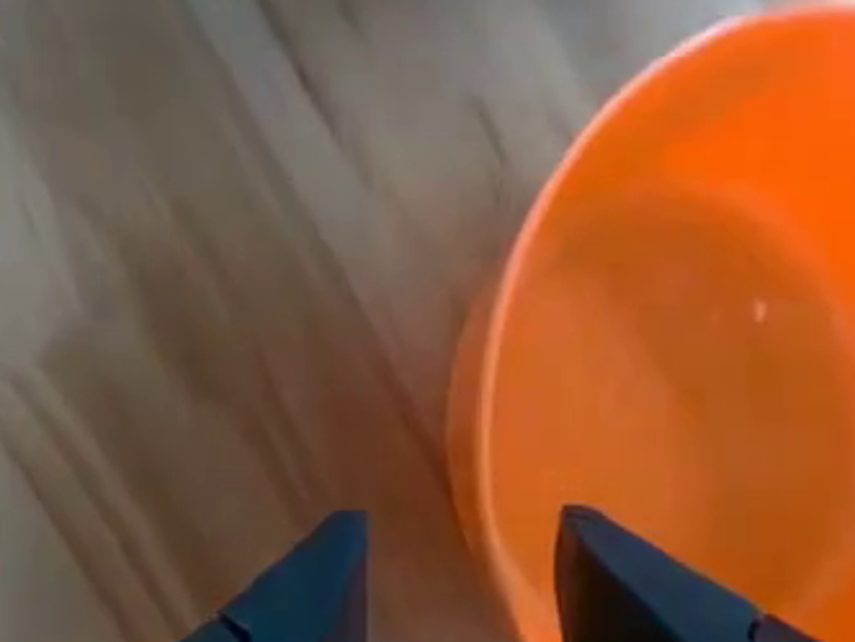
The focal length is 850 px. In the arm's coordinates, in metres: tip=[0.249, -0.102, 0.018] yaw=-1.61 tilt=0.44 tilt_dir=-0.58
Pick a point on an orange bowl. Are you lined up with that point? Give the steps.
Orange bowl: pixel (843, 344)
Where the gripper would land: (403, 517)
Offset right in the image ≈ 0.088 m
Offset up in the image ≈ 0.031 m
Image right, in the arm's axes = (cos(yaw), sin(yaw)) = (cos(-1.61), sin(-1.61)) = (-0.039, -0.999)
Image up, in the arm's axes = (-sin(yaw), cos(yaw)) = (0.999, -0.039)
Move = offset right * image right + offset up * image up = 0.088 * (-0.039, -0.999) + 0.031 * (0.999, -0.039) = (0.028, -0.089) m
Target = tip + move = (0.249, -0.102) + (0.028, -0.089) = (0.277, -0.191) m
Distance to move = sqrt(0.028^2 + (-0.089)^2) = 0.093 m
Lined up (within 0.02 m)? 0.093 >= 0.02, so no
